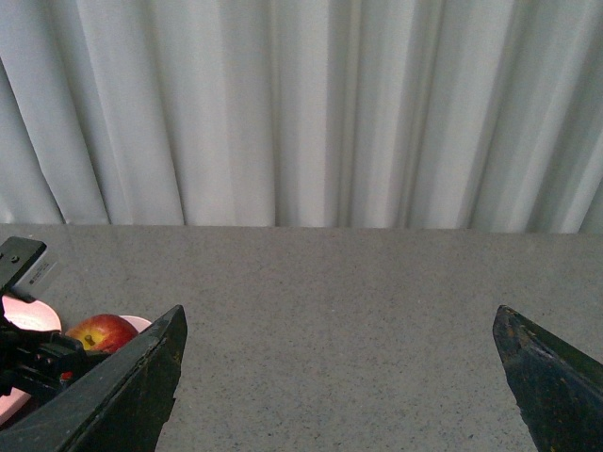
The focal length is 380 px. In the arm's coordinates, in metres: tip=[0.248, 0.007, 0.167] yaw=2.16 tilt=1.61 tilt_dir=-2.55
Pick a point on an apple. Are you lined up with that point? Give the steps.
Apple: at (104, 331)
Spot straight below the gripper: below the picture
Offset right in the picture ≈ -0.187 m
Offset up in the picture ≈ 0.172 m
Picture right, in the arm's axes = (cos(yaw), sin(yaw)) = (cos(2.16), sin(2.16)) = (-0.556, 0.831)
Picture up, in the arm's axes = (-sin(yaw), cos(yaw)) = (-0.831, -0.556)
Move = offset right × picture right + offset up × picture up = -0.187 × (-0.556, 0.831) + 0.172 × (-0.831, -0.556) = (-0.039, -0.251) m
Target = tip + move = (0.248, 0.007) + (-0.039, -0.251) = (0.209, -0.244) m
Length of the move = √((-0.039)² + (-0.251)²) = 0.254 m
Lined up (within 0.02 m)? 0.254 ≥ 0.02, so no
